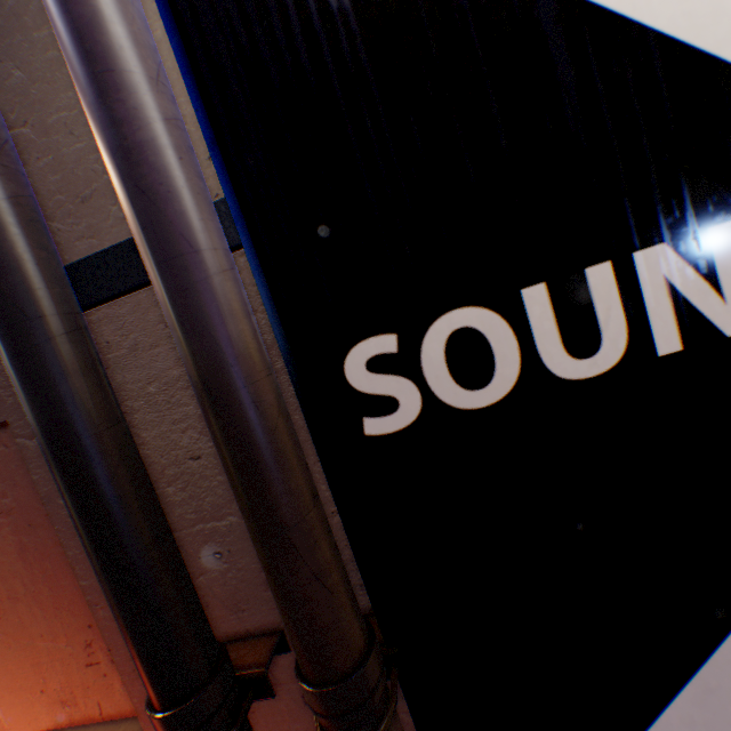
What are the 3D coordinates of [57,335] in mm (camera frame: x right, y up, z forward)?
(-812, 80, 964)

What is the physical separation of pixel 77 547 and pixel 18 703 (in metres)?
1.48

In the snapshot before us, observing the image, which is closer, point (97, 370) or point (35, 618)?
point (97, 370)

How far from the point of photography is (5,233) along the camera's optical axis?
0.92 meters

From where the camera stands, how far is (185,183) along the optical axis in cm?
85

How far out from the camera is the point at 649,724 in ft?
3.39

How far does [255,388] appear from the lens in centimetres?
89

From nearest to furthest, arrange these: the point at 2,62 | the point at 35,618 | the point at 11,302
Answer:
the point at 11,302 < the point at 2,62 < the point at 35,618

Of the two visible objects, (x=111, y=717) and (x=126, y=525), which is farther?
(x=111, y=717)

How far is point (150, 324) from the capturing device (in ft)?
4.16

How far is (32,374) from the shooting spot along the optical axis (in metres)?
0.93

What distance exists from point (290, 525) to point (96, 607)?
1.22 metres

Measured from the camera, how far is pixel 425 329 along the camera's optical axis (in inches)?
37.6

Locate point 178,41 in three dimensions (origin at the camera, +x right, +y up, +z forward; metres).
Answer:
(-0.49, 0.85, 0.96)

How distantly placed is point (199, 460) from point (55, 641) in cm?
162

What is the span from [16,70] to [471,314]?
166 centimetres

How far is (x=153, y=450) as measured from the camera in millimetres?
1341

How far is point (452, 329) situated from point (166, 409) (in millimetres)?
1038

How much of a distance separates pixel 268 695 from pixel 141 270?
4.90 feet

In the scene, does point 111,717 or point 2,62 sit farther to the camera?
point 111,717

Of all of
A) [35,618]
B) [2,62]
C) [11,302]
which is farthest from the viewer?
[35,618]

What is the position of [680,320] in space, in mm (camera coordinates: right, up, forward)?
(750, 108, 871)

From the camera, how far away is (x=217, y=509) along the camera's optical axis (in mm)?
1342
